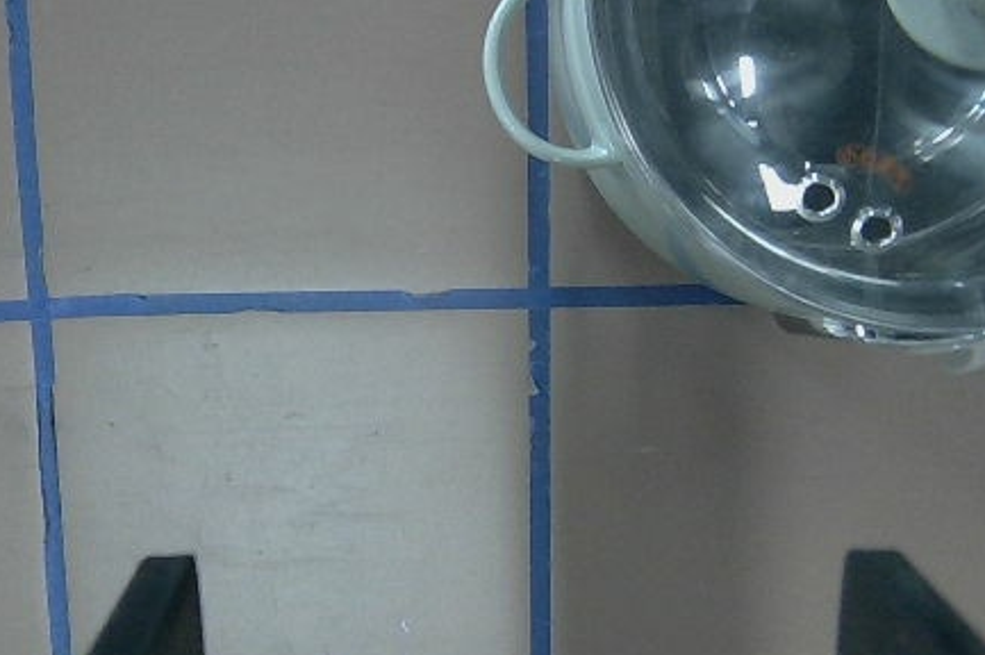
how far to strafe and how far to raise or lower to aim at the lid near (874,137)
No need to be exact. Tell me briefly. 161 mm to the right and 55 mm up, then it's aligned.
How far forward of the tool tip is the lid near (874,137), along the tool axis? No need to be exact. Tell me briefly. 303 mm from the fingertips.
